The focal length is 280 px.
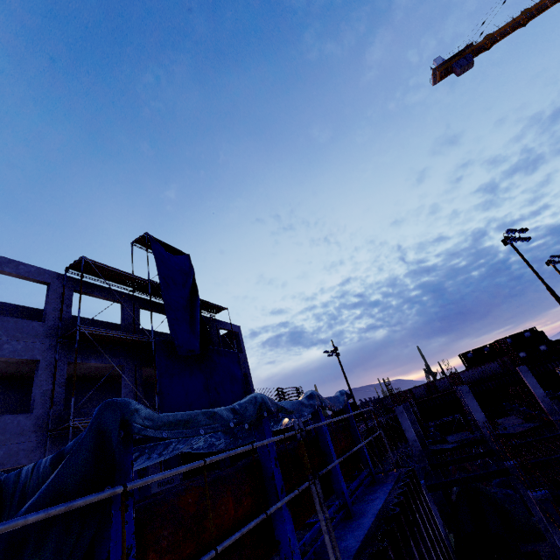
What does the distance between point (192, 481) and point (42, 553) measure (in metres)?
3.20

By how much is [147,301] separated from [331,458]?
58.3 feet

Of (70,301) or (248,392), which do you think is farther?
(248,392)

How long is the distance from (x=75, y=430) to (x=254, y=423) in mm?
13356

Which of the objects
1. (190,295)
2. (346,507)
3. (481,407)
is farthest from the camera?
(481,407)

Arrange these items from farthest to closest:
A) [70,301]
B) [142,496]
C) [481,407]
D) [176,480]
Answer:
[481,407], [70,301], [176,480], [142,496]

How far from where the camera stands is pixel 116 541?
1.62m

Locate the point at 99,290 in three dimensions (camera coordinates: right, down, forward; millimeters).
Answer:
(-10577, 640, 16391)

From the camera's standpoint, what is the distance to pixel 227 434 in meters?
5.34

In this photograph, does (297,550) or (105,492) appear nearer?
(105,492)

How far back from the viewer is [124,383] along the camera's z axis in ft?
49.8

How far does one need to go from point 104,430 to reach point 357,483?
4.80 m

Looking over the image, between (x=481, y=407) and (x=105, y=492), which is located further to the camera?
(x=481, y=407)

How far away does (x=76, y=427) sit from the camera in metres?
11.8

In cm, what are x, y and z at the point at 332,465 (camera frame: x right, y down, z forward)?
(70, 245, 370)

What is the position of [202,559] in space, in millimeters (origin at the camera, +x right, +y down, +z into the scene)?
(-469, 1693, 1695)

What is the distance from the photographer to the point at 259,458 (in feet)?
10.5

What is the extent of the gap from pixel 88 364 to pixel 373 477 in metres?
14.3

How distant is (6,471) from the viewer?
501 inches

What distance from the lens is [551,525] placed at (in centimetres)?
1030

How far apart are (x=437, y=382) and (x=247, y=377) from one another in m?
38.8

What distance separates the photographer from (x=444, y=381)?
157ft

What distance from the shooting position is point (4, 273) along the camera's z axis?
12828 millimetres
